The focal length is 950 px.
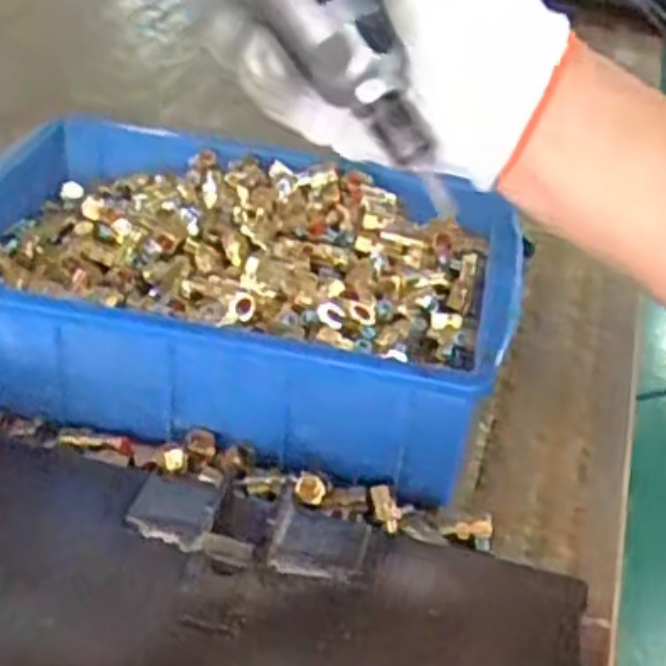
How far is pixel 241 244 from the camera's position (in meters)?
0.52

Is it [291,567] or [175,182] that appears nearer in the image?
[291,567]

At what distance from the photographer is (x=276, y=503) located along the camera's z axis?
0.42 meters

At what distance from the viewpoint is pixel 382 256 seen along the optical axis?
502 millimetres

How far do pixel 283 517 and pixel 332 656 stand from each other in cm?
6.5

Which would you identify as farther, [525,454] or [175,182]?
[175,182]

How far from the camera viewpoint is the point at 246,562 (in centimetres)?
39.4

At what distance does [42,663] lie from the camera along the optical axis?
1.160 feet

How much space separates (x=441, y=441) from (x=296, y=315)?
0.09m

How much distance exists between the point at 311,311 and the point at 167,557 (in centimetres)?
12.8

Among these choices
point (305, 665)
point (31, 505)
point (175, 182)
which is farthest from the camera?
point (175, 182)

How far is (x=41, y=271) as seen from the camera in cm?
51.6

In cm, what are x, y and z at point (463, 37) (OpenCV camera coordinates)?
(5.8, -13.2, 42.3)

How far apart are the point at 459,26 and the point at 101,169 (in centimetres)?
27.6

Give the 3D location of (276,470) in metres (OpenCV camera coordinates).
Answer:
(-0.027, 0.064, 0.451)

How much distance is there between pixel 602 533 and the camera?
45.7 cm

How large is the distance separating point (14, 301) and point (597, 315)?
1.166 ft

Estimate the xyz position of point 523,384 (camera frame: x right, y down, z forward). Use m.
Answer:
(0.109, 0.029, 0.550)

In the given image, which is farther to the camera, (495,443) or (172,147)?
(172,147)

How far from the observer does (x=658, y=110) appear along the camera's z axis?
1.274 feet

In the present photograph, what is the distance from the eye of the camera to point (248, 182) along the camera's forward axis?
555 mm

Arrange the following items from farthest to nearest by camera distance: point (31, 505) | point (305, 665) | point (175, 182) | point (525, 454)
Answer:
point (175, 182), point (525, 454), point (31, 505), point (305, 665)

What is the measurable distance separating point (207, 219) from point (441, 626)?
10.41 inches
